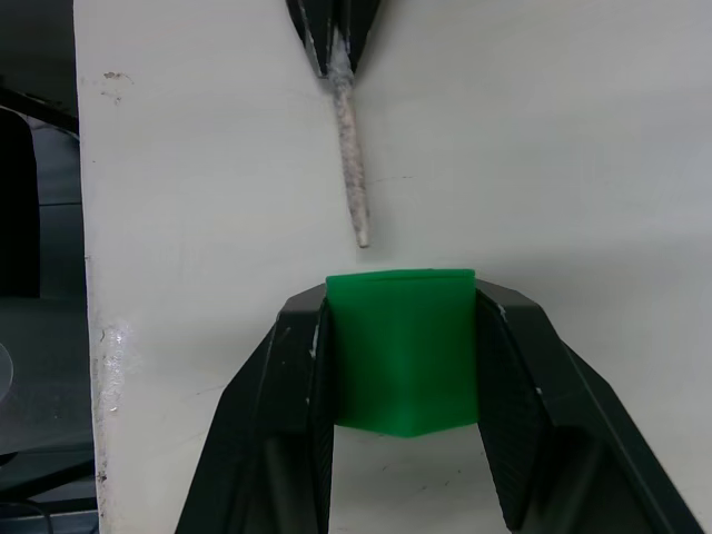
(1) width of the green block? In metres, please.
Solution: about 0.027 m
